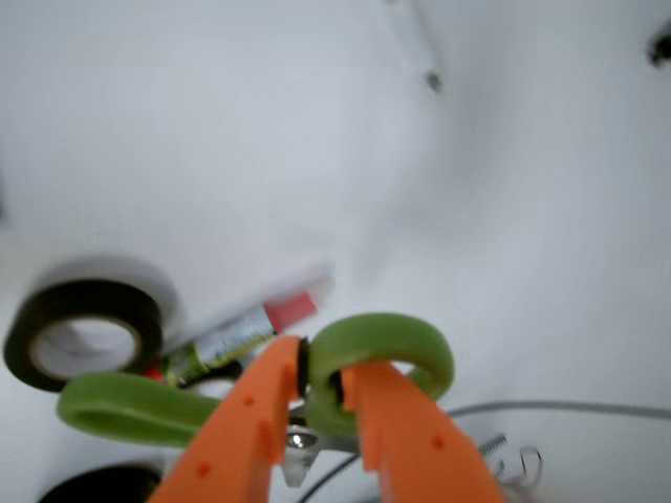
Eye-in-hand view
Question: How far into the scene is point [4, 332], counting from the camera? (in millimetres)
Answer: The depth of point [4, 332] is 161 millimetres.

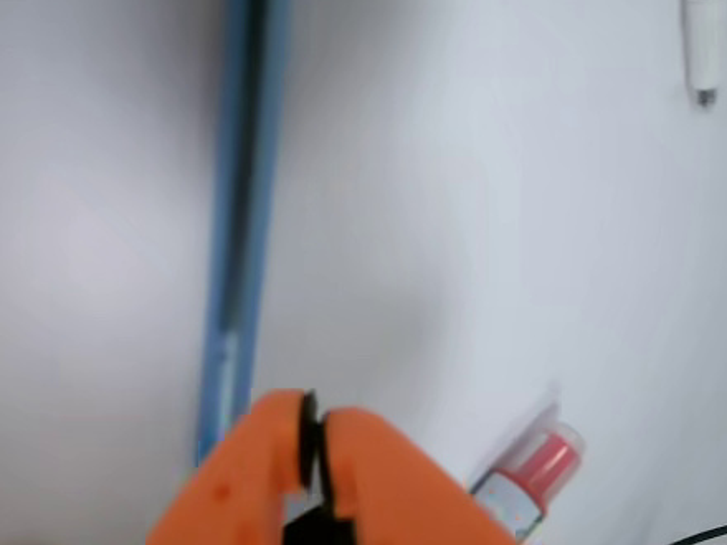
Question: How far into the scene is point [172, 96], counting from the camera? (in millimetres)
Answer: The depth of point [172, 96] is 79 millimetres.

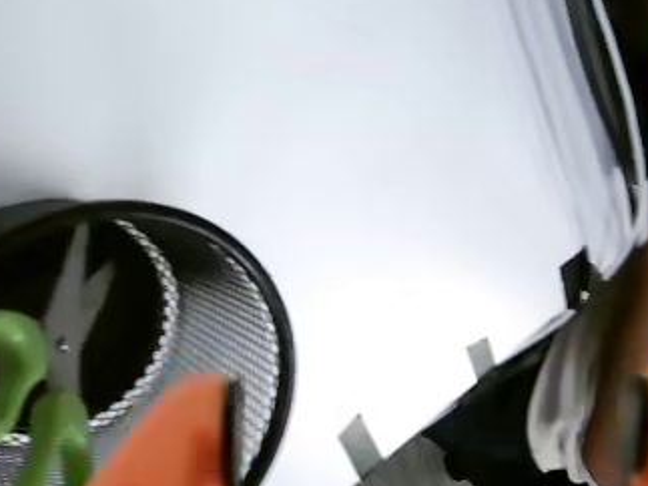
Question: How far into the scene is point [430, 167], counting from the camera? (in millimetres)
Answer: The depth of point [430, 167] is 326 millimetres.

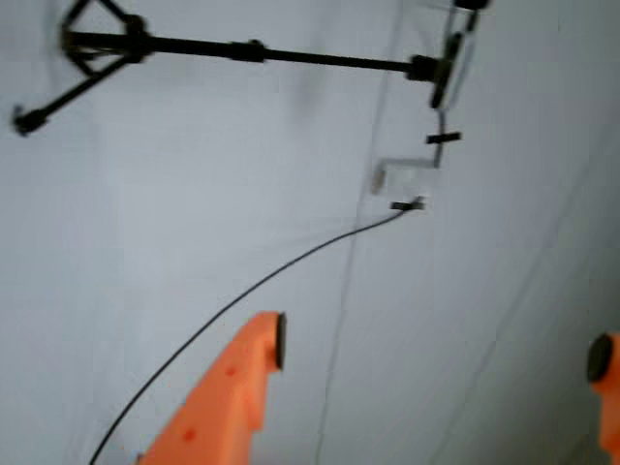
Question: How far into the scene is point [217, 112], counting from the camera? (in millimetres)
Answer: The depth of point [217, 112] is 494 millimetres.

